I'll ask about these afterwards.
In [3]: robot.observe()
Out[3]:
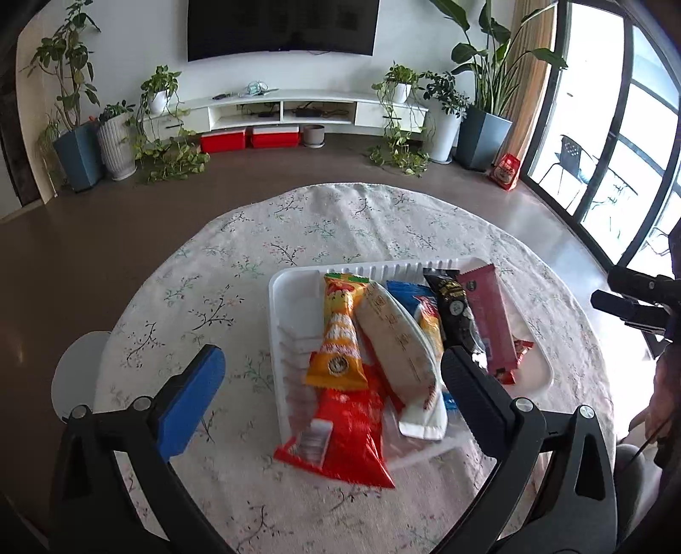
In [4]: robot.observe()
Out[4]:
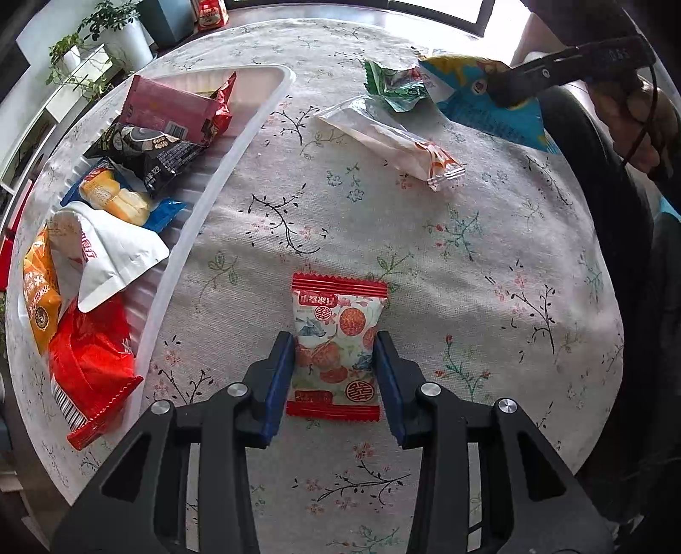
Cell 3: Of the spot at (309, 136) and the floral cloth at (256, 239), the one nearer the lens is the floral cloth at (256, 239).
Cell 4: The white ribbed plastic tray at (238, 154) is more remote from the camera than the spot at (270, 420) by 5.9 cm.
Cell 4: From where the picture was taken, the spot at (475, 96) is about 10.3 cm away.
